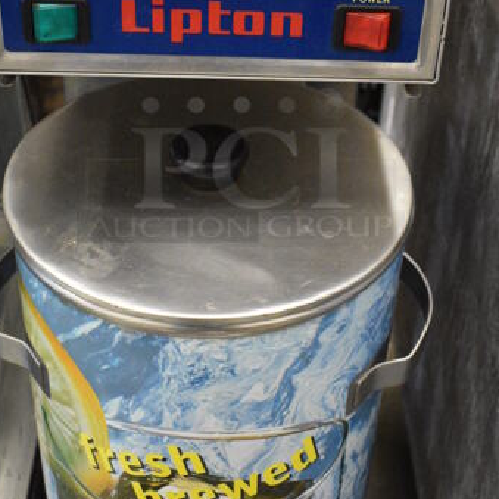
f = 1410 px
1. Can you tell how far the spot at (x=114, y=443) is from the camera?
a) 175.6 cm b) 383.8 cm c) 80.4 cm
c
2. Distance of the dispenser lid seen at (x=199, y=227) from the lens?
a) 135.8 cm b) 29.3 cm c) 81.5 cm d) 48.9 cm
c
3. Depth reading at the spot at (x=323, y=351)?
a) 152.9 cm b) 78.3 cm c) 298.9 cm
b
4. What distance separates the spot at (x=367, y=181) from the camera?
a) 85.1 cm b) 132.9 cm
a
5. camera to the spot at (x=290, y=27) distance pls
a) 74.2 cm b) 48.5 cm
a
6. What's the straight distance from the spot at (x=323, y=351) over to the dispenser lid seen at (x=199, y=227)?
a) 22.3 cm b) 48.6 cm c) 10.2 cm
c
